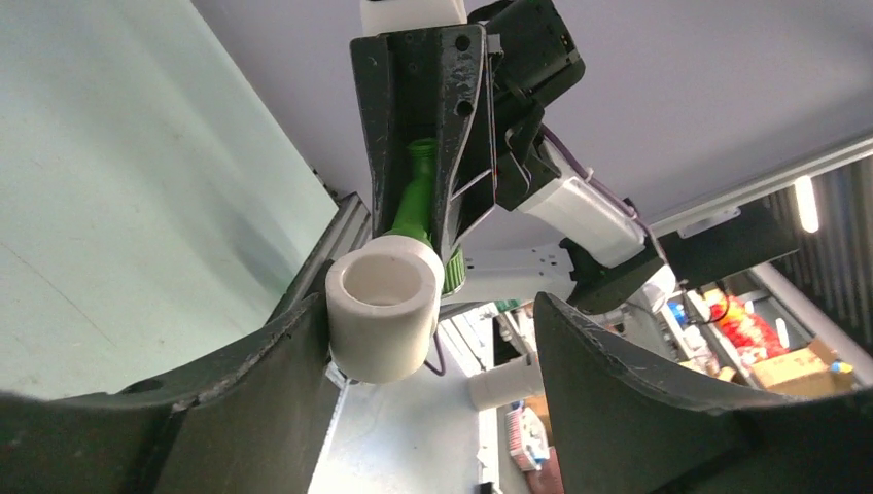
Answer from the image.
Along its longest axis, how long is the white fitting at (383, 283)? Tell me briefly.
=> Roughly 53 millimeters.
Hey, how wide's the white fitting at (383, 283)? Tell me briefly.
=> About 35 millimeters, judging by the image.
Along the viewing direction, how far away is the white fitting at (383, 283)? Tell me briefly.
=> About 151 millimeters.
